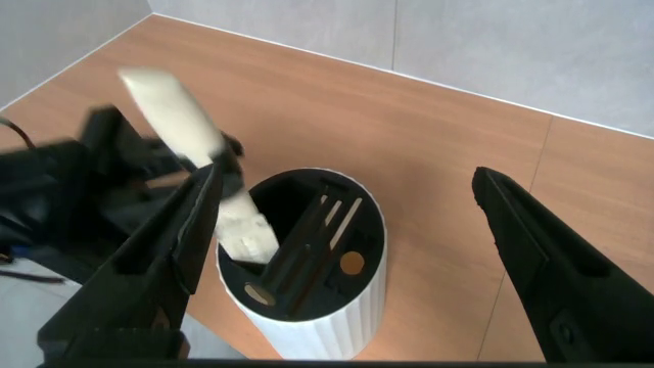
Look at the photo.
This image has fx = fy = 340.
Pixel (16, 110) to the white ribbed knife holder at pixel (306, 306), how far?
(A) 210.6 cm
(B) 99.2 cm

(B)

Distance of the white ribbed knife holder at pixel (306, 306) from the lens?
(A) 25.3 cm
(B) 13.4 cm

(A)

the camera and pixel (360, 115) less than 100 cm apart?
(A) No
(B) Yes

(B)

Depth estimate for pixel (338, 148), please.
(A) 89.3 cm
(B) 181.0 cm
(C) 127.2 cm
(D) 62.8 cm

(D)

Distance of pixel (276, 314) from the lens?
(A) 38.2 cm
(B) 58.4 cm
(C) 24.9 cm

(C)

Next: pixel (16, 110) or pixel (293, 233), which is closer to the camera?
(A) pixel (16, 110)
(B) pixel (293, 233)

(B)

